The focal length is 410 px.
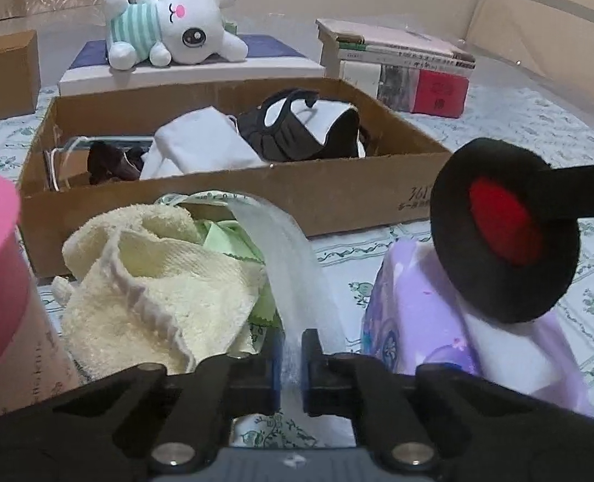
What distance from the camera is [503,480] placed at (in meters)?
0.05

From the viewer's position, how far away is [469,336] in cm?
16.3

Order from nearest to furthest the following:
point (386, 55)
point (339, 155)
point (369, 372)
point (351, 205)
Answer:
point (369, 372) → point (351, 205) → point (339, 155) → point (386, 55)

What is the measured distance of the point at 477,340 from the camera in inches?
6.22

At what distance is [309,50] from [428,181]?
0.66 metres

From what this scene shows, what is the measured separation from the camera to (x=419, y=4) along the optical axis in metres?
1.43

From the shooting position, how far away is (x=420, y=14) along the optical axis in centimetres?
145.2

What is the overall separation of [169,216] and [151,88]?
23.5 cm

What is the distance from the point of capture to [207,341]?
7.14 inches

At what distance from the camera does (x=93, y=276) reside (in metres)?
0.18

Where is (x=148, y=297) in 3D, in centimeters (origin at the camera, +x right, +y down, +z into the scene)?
(-6.1, 2.3, 15.9)

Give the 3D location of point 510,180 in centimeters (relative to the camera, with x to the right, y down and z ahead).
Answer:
(9.0, -2.5, 15.4)

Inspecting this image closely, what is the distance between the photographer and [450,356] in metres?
0.15

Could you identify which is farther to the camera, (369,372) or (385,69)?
(385,69)

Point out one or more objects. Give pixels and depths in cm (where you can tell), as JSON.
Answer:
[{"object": "pale yellow towel", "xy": [163, 275], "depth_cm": 22.1}, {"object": "sheer white strip", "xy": [292, 263]}, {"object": "purple tissue pack", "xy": [414, 317], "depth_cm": 17.4}]

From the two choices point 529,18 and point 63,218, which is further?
point 529,18

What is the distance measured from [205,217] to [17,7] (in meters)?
2.08

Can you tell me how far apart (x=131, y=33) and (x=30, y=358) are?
462 mm
